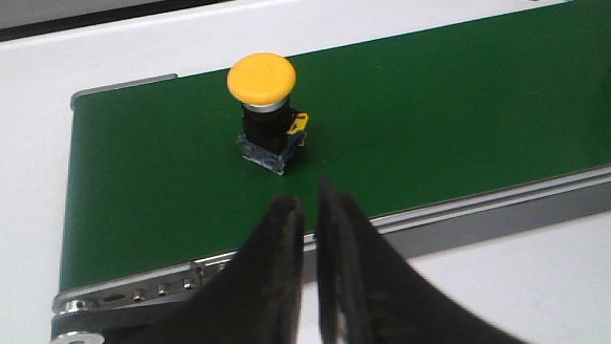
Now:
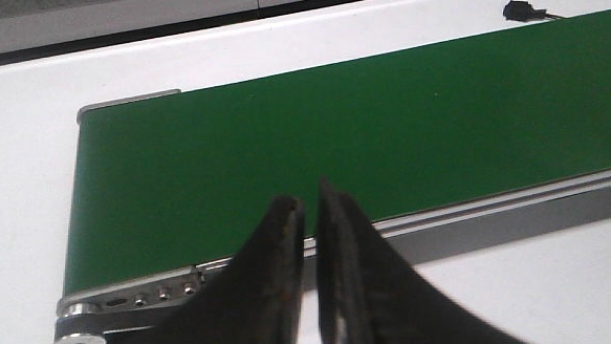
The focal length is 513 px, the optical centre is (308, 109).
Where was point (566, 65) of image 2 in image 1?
[579, 51]
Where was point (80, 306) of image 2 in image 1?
[76, 303]
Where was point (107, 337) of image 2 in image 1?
[105, 334]
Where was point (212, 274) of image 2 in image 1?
[211, 272]
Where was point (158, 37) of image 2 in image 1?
[154, 14]
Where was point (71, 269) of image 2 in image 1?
[67, 264]
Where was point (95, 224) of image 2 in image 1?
[91, 218]
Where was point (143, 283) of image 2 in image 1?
[141, 280]
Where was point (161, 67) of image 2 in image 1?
[158, 46]
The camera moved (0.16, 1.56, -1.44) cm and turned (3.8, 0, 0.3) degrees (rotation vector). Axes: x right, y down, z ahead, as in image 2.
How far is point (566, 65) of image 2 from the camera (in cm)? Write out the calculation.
In image 1: (579, 51)
Lens distortion: small
Without the rotation = (579, 51) rotated by (-3.8, 0, -0.3) degrees = (577, 84)
Parallax in y = 84 - 65 = 19 px
Pixels from centre = 84 - 109 = -25 px
Depth = (focal length × move down - pixels from centre × move ahead) / parallax = (513 × 1.56 - (-25) × (-1.44)) / 19 = (800.28 - 36) / 19 = 764.28 / 19 = 40.2 cm
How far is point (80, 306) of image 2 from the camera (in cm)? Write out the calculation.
In image 1: (76, 303)
Lens distortion: small
Without the rotation = (76, 303) rotated by (-3.8, 0, -0.3) degrees = (71, 344)
Parallax in y = 344 - 306 = 38 px
Pixels from centre = 344 - 109 = 235 px
Depth = (focal length × move down - pixels from centre × move ahead) / parallax = (513 × 1.56 - 235 × (-1.44)) / 38 = (800.28 - (-338.4)) / 38 = 1138.68 / 38 = 30.0 cm
